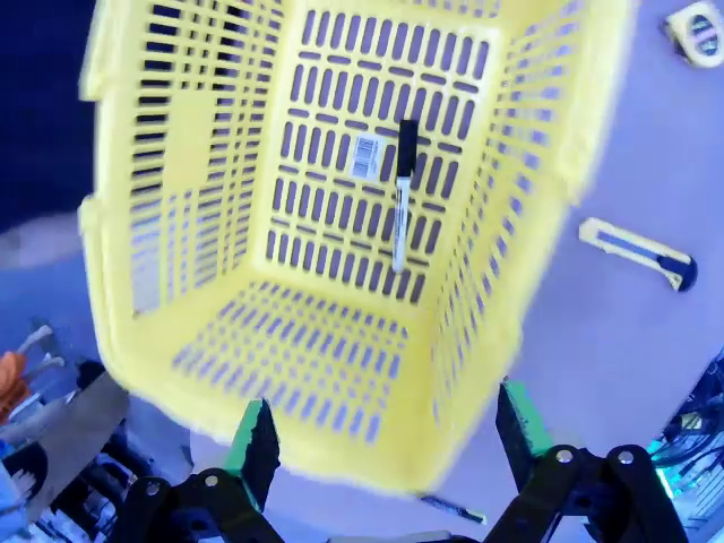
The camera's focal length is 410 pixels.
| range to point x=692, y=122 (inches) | 10.4 |
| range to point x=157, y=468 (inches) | 86.0 |
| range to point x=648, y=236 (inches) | 12.4 |
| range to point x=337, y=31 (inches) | 12.3 |
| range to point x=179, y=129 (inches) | 10.1 |
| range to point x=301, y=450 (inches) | 10.0 |
